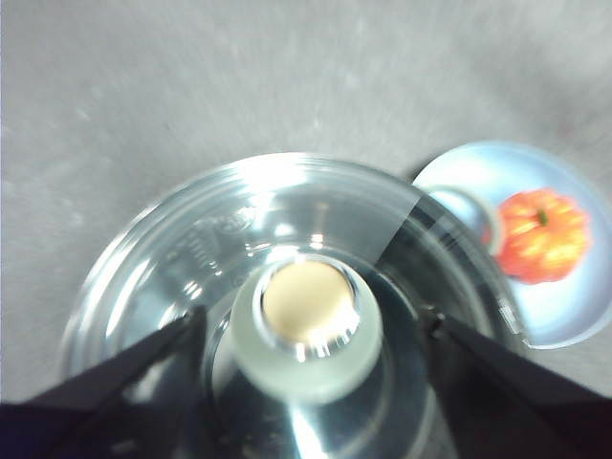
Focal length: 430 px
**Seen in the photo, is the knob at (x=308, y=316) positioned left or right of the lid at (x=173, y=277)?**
right

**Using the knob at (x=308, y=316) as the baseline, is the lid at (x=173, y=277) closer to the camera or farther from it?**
farther

